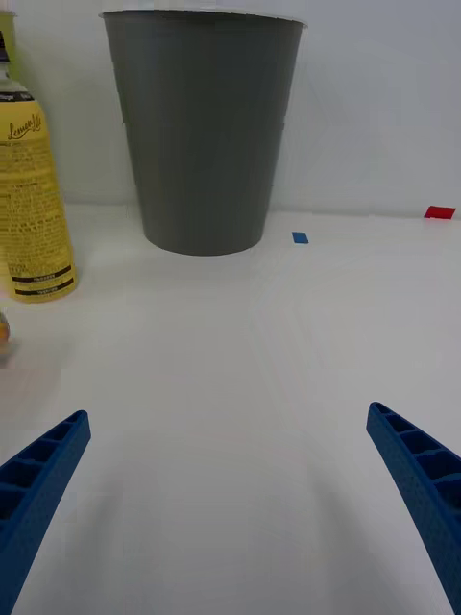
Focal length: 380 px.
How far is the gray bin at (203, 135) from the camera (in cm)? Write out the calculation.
Actual size ≈ 22.8 cm
Edge pixels: (195, 256), (204, 11)
Size in the image = √((204 − 195)² + (256 − 11)²) = 245 px
Depth = focal length × actual size ÷ size in the image = 380 × 22.8 ÷ 245 = 35.4 cm
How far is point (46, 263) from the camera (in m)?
0.33
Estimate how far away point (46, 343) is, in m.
0.30
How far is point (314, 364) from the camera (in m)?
0.29
